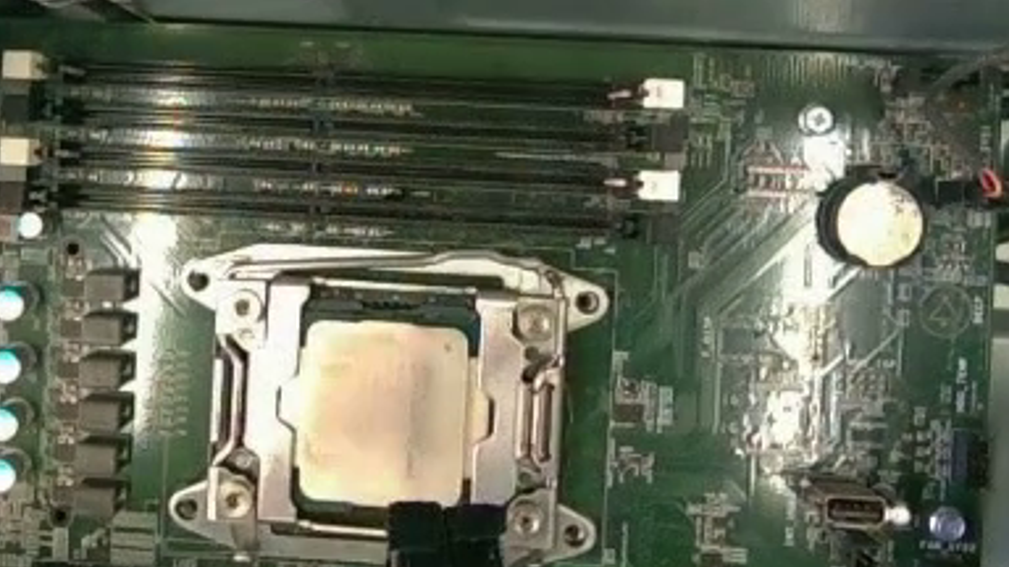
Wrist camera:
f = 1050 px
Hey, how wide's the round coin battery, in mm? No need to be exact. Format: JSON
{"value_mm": 24}
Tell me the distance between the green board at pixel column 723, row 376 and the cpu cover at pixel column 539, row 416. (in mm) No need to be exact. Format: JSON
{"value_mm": 46}
